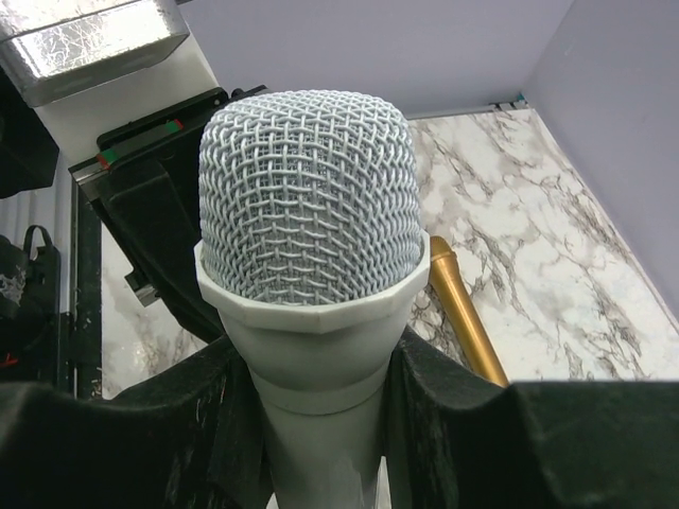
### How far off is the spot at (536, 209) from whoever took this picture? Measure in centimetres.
About 61.8 cm

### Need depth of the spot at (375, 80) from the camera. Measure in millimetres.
About 647 mm

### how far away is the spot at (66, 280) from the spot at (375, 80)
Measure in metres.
About 0.509 m

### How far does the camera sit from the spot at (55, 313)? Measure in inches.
About 18.1 in

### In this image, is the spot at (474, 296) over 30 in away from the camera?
No

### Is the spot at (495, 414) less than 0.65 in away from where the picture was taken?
No

